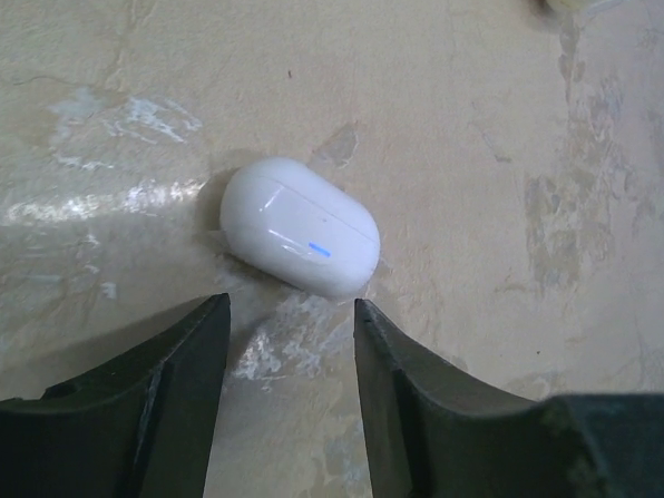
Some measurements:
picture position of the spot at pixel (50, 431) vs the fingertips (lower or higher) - lower
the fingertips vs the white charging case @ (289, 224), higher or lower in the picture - lower
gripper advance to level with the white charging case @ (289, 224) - 1.7 cm
